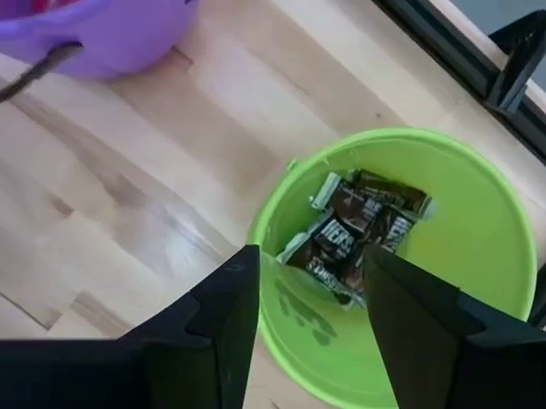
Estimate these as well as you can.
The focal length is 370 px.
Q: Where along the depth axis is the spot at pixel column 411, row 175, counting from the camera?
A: about 23.6 cm
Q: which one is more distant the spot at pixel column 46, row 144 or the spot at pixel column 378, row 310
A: the spot at pixel column 46, row 144
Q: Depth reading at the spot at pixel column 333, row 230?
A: about 27.8 cm
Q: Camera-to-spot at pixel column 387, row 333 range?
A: about 8.8 cm
